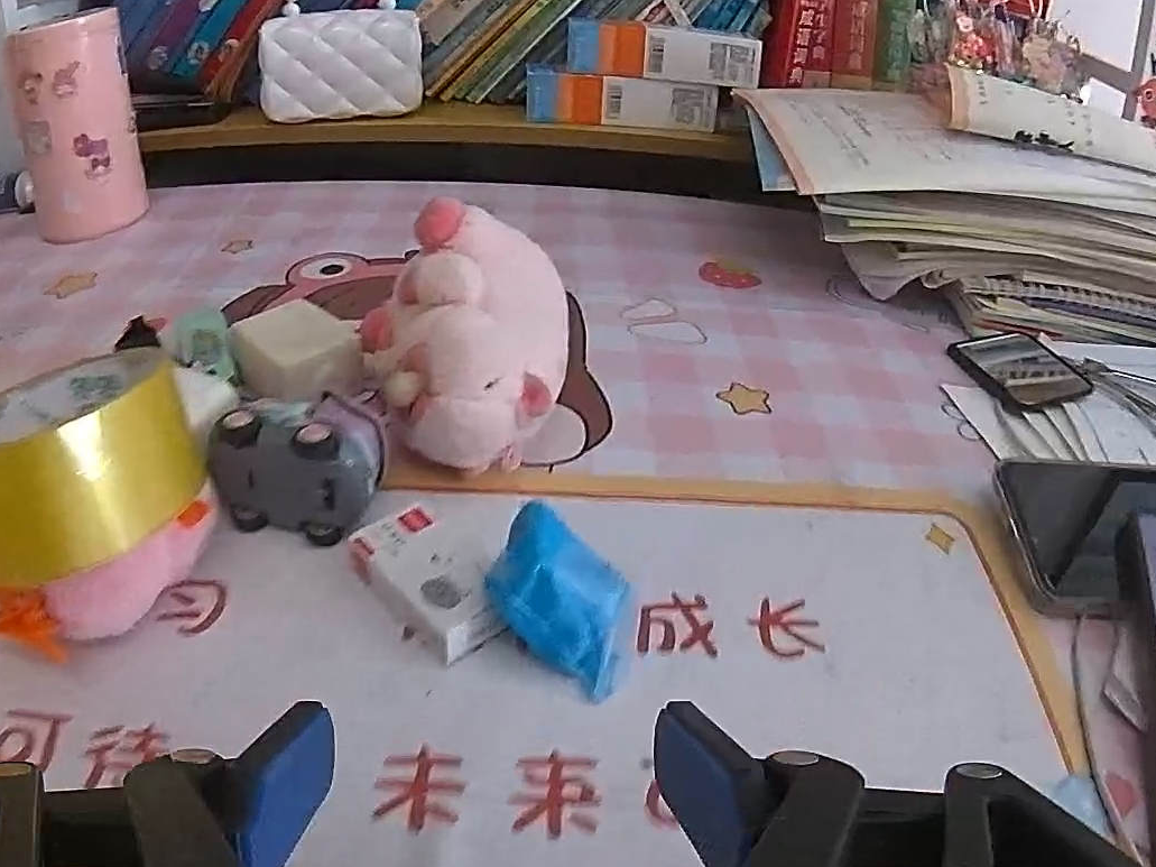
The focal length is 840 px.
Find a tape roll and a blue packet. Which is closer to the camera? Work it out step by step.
Tape roll: pixel (71, 470), depth ≈ 21.2 cm
Blue packet: pixel (557, 602), depth ≈ 24.5 cm
Compare the depths: 21.2 < 24.5
Closer: tape roll
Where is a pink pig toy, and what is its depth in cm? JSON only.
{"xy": [478, 348], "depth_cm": 29.6}
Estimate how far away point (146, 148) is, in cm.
61.2
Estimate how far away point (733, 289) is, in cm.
46.3
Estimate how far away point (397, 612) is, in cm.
27.3
